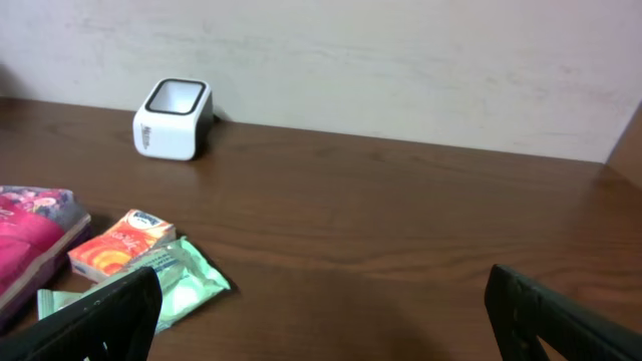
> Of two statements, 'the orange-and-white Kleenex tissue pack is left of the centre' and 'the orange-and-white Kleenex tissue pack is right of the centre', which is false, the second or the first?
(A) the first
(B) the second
B
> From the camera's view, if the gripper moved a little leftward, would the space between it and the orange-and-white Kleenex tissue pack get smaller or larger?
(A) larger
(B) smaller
B
